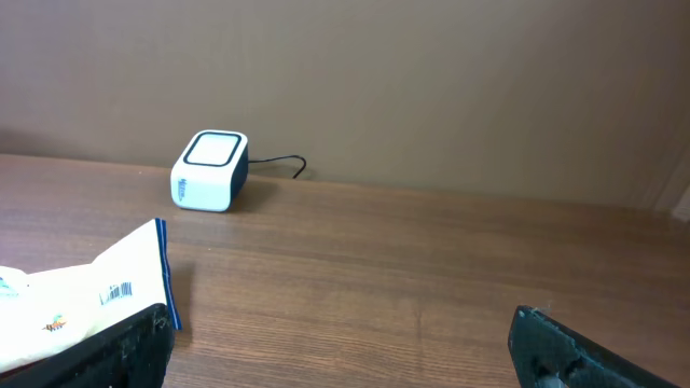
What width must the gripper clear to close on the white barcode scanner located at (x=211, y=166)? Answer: 4.1 inches
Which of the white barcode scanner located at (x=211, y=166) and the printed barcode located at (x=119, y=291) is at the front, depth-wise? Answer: the printed barcode
